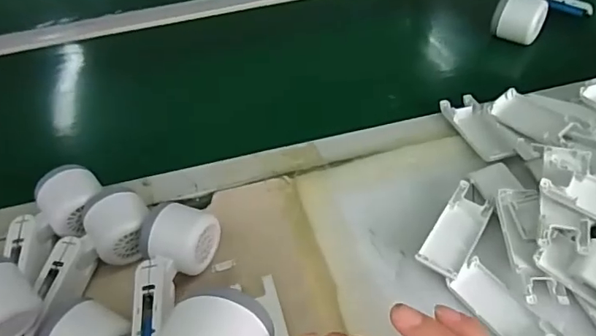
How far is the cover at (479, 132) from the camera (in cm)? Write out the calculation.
Edge pixels: (443, 99), (510, 156)
True size ≈ 9.5 cm
Apparent size = √((510 - 443)² + (156 - 99)²) = 88 px
Focal length ≈ 500 px
Depth = focal length · true size / apparent size = 500 · 9.5 / 88 = 54.0 cm
